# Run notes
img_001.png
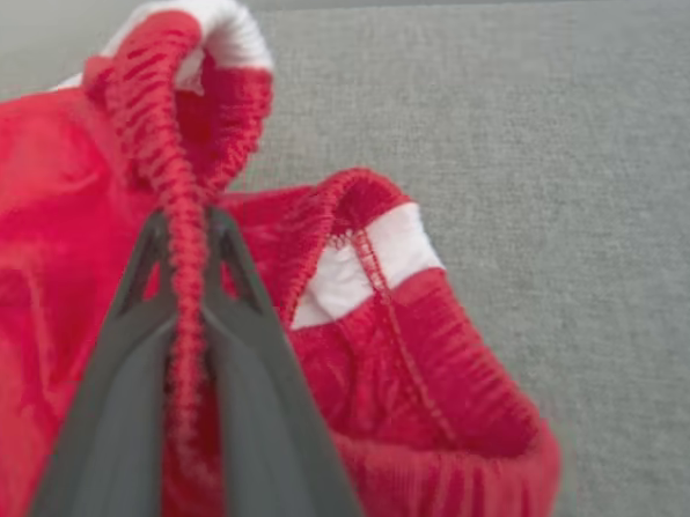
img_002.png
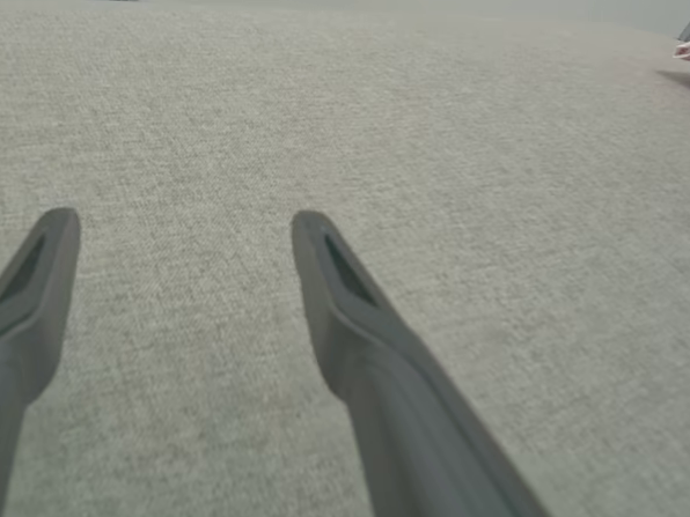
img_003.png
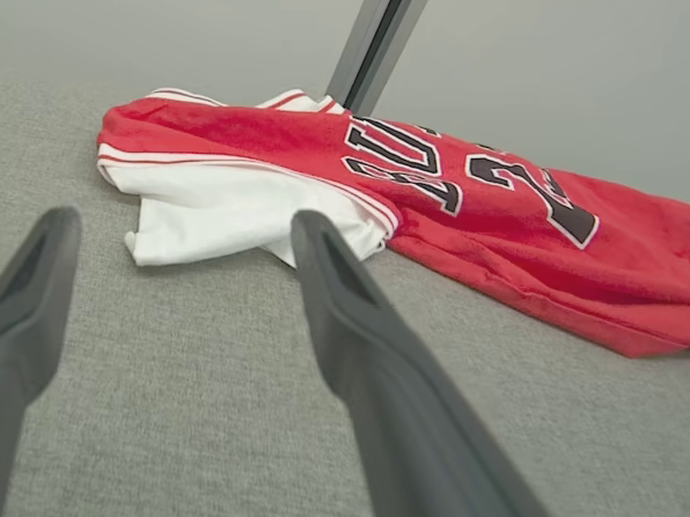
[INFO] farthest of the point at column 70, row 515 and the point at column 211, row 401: the point at column 211, row 401
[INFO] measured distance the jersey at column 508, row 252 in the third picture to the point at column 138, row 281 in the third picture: 20 cm
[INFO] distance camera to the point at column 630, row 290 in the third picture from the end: 16 cm
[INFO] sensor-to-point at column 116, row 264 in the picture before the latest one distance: 13 cm
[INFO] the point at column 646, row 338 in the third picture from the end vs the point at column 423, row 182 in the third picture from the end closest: the point at column 646, row 338 in the third picture from the end
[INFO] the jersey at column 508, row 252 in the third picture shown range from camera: 33 cm
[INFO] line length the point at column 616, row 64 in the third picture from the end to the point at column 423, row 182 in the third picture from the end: 8 cm
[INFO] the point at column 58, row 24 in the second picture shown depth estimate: 21 cm
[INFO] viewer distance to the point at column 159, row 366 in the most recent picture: 20 cm
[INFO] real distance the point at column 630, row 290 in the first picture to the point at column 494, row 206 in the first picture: 4 cm
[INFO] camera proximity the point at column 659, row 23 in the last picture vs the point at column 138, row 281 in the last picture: the point at column 138, row 281 in the last picture
